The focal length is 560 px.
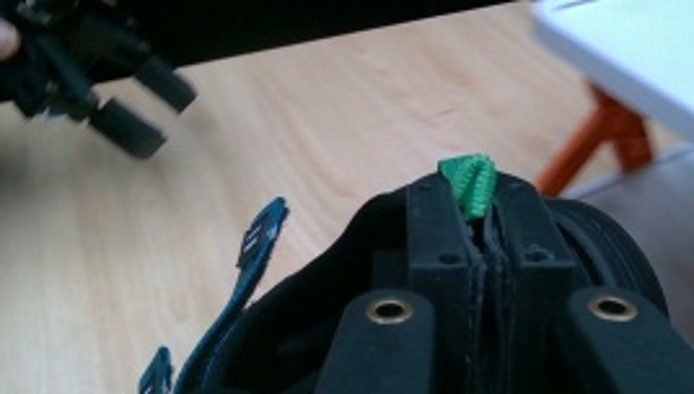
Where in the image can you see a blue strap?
[247,255]

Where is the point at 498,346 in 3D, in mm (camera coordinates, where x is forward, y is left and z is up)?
(78, -22, -21)

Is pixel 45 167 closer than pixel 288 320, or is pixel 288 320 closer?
pixel 288 320

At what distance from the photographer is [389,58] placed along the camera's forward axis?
545 millimetres

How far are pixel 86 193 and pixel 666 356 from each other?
414 mm

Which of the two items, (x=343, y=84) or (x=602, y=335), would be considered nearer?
(x=602, y=335)

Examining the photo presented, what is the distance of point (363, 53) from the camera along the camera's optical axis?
1.813 feet

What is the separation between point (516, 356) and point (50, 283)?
0.341 meters

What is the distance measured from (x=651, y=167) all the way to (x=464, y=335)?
0.402 m

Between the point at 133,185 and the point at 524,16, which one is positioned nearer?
the point at 133,185

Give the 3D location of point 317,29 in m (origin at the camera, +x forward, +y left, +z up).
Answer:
(0.717, 0.036, 0.212)

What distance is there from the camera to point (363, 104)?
1.598 ft

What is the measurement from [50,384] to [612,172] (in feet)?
1.247

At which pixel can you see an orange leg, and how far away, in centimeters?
(599, 130), 33.8 centimeters

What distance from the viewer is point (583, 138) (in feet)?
1.115

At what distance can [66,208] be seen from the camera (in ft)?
1.317

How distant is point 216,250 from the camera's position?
372 mm

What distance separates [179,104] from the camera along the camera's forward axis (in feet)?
1.388

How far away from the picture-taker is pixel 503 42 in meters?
0.568
